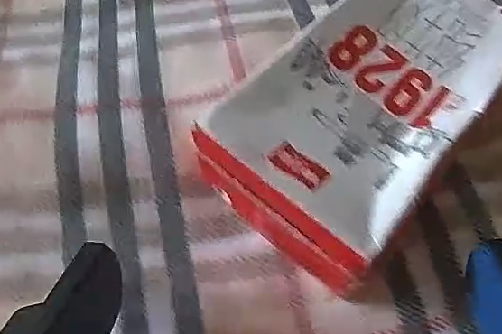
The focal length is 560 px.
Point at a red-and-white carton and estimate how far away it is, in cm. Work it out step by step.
Pixel: (328, 146)
Edge pixels: (285, 48), (441, 163)
Size in pixels = √((441 - 285)² + (163 - 48)²) = 194 px
Physical size ≈ 4.3 cm
Depth = focal length × physical size / size in pixels = 560 × 4.3 / 194 = 12.4 cm
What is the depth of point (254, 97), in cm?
11.8
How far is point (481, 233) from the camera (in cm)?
13.4
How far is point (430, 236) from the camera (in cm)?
13.4
